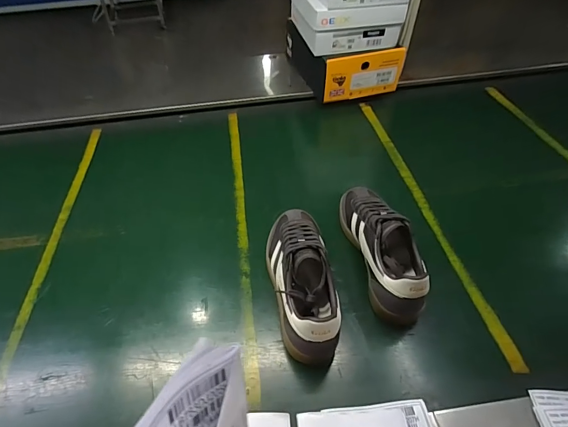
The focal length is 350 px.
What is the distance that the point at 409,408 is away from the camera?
0.411 meters

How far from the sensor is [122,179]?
28.73 inches

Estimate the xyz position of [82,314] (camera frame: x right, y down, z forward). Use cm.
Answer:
(-31.6, 15.7, 52.4)

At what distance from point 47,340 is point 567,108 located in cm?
127.5

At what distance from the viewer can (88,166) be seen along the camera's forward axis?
0.783 m

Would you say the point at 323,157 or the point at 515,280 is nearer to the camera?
the point at 515,280

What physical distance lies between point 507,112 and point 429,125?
0.261 m

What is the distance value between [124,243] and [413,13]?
84.2 centimetres

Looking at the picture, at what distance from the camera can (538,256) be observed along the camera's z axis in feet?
2.183

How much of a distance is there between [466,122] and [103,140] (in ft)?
3.309

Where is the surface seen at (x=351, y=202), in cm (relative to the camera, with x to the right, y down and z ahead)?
(11.5, -2.0, 63.0)

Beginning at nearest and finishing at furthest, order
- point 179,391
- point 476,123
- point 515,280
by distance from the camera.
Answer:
1. point 179,391
2. point 515,280
3. point 476,123

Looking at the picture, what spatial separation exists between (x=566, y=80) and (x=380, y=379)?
91.7cm

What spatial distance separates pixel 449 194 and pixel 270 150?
45.1 cm

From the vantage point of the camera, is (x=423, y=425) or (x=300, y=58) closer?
(x=423, y=425)

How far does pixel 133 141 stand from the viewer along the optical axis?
2.731 ft

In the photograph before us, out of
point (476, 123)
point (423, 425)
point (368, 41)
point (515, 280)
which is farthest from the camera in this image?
point (476, 123)

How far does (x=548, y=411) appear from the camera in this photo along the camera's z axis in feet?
1.368

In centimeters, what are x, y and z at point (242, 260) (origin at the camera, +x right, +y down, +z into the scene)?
(-7.2, 8.0, 59.7)

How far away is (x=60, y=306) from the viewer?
0.533 m

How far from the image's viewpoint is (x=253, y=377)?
1.522 ft

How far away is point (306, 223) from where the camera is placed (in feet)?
1.891
